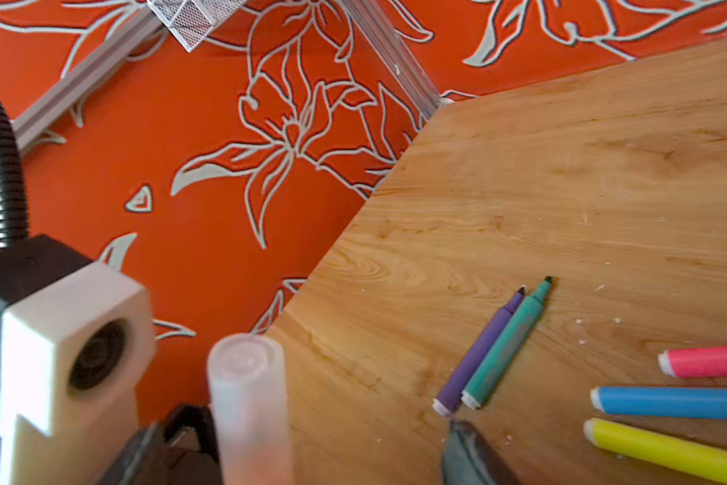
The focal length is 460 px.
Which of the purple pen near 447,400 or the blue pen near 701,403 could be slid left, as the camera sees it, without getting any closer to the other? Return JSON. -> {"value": "the purple pen"}
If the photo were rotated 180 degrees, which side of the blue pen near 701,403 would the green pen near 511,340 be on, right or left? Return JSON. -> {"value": "right"}
